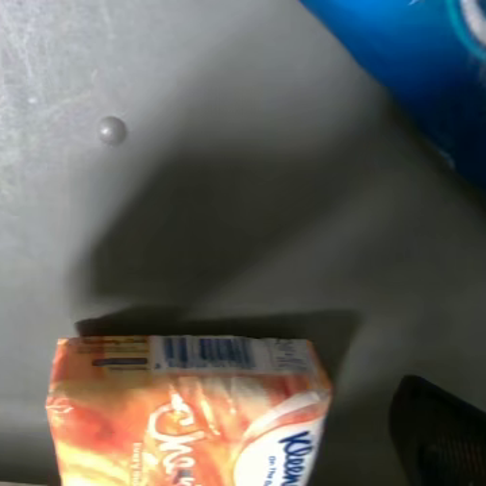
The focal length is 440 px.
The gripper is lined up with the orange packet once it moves 0.2 centimeters right and 1.5 centimeters down.
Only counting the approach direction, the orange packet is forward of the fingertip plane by 1.0 centimeters.
